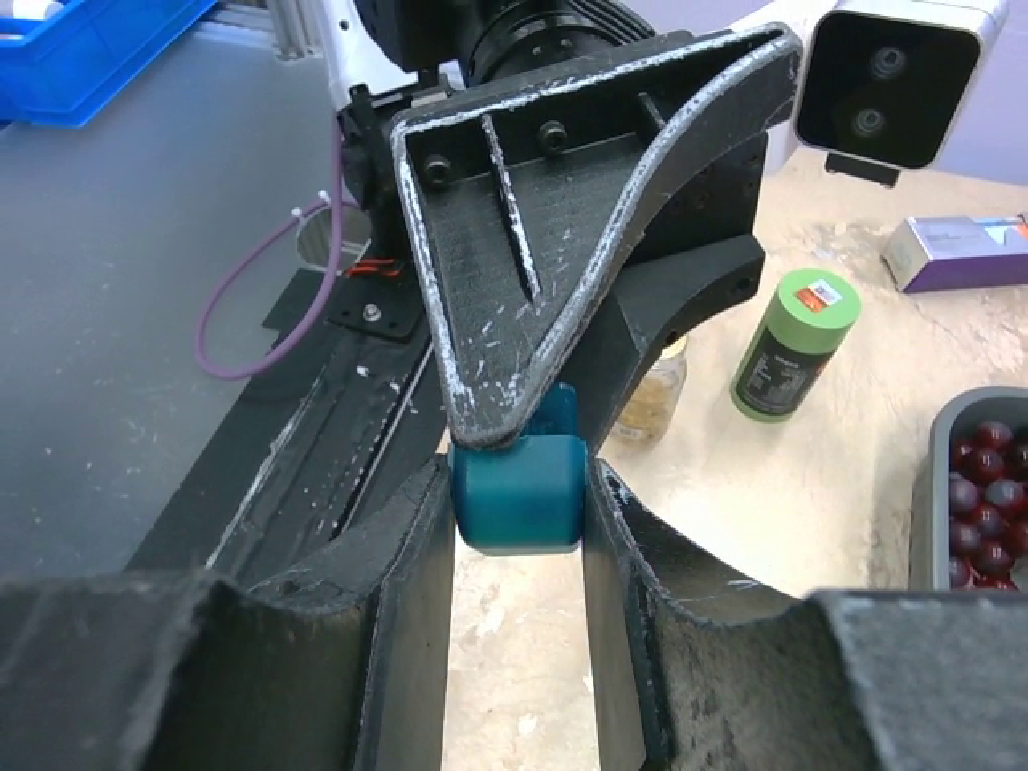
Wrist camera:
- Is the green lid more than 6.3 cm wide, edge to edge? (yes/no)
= no
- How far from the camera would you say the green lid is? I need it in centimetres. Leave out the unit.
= 37.4
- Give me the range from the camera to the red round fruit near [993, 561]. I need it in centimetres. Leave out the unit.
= 35.7
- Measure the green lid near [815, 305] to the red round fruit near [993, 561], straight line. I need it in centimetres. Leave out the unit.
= 17.7
